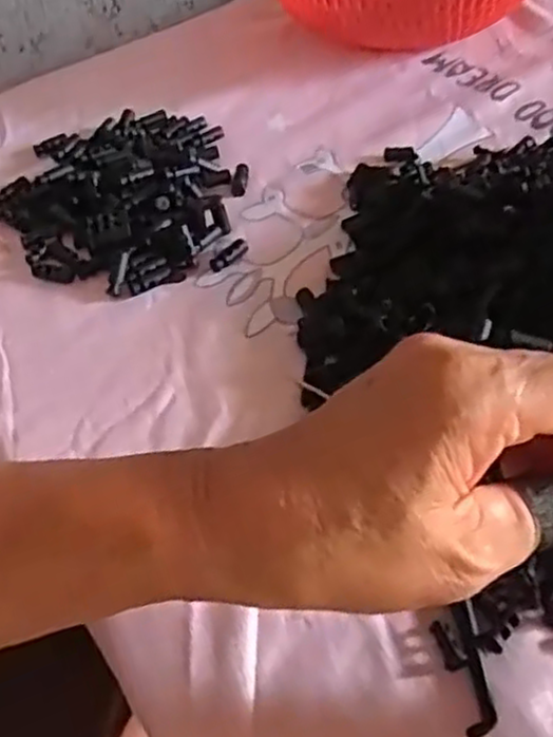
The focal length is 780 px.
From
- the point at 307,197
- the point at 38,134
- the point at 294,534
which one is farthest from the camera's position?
the point at 38,134

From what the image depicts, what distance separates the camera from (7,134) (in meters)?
0.539

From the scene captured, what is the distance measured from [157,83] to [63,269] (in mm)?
199

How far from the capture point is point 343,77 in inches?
22.32

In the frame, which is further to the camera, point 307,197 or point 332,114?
point 332,114

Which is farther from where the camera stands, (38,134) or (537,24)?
(537,24)

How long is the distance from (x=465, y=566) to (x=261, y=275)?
243 mm

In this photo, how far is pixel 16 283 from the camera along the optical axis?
1.433ft

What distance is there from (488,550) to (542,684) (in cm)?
9.6

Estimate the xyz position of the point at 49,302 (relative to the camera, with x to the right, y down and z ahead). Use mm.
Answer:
(-127, -37, 427)

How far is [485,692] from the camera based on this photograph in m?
0.291

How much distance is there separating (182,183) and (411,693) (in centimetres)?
30.2

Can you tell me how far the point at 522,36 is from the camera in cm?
59.5

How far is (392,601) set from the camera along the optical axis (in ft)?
0.748

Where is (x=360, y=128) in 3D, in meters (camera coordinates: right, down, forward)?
(0.057, -0.164, 0.526)

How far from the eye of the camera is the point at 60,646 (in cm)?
43.6

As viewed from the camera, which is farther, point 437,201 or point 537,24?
point 537,24

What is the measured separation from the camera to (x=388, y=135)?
516 millimetres

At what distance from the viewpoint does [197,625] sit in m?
0.307

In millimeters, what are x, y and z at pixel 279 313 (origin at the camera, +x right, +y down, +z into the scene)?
(1, -30, 416)

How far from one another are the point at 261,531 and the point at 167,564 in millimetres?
31

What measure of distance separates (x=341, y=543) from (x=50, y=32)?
0.780 metres

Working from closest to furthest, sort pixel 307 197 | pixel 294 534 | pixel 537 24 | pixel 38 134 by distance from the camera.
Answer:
pixel 294 534 → pixel 307 197 → pixel 38 134 → pixel 537 24
